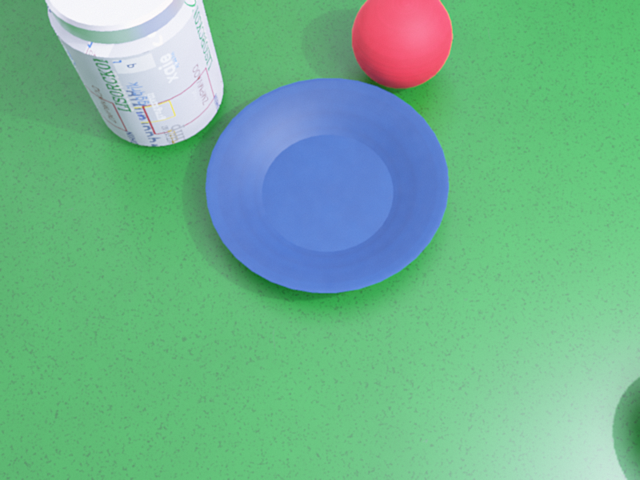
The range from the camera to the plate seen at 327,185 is 48 cm.
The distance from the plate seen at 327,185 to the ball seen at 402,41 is 10 cm.
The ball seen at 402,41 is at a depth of 46 cm.
